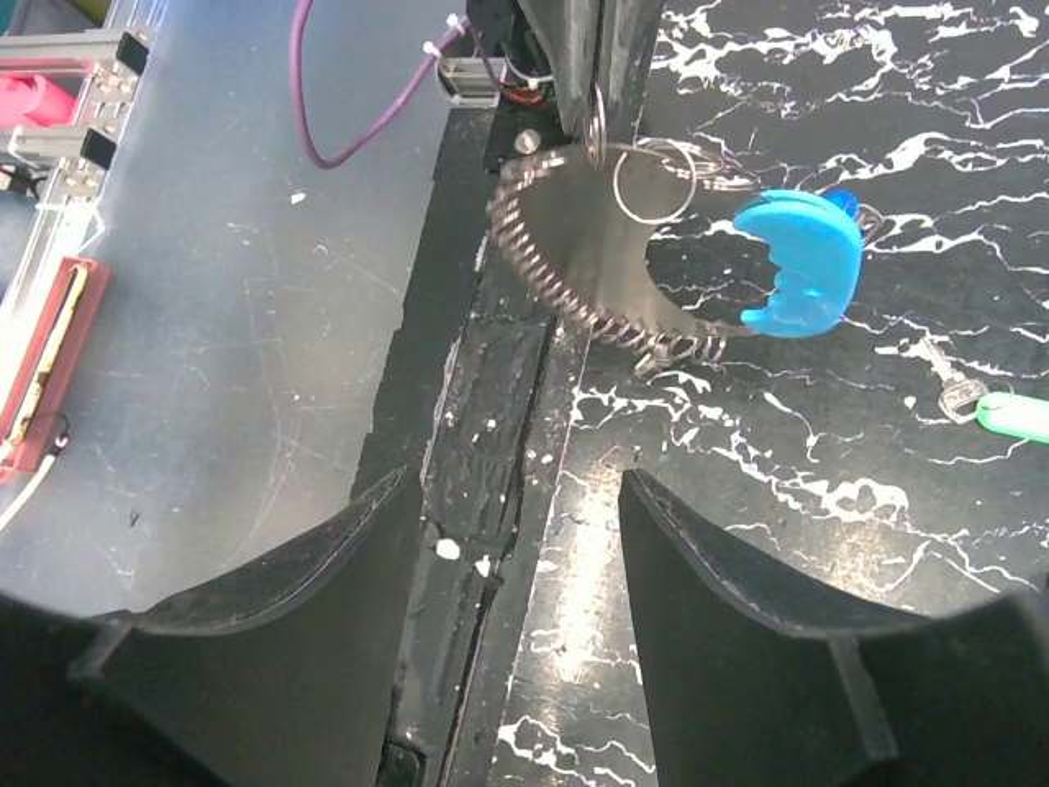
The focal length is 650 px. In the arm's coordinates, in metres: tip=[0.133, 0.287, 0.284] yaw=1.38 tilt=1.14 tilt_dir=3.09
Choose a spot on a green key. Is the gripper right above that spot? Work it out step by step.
Green key: at (1007, 413)
Going straight down, the gripper lands at: (654, 537)
Error right in the picture ~ 0.195 m
Error up in the picture ~ 0.062 m
Picture right, in the arm's axes = (cos(yaw), sin(yaw)) = (cos(1.38), sin(1.38)) = (0.190, 0.982)
Picture up, in the arm's axes = (-sin(yaw), cos(yaw)) = (-0.982, 0.190)
Move = error right * picture right + error up * picture up = 0.195 * (0.190, 0.982) + 0.062 * (-0.982, 0.190) = (-0.024, 0.203) m
New position = tip + move = (0.133, 0.287) + (-0.024, 0.203) = (0.109, 0.490) m
Length of the move = sqrt((-0.024)**2 + 0.203**2) = 0.204 m
Lined up (within 0.02 m)? 0.204 >= 0.02, so no
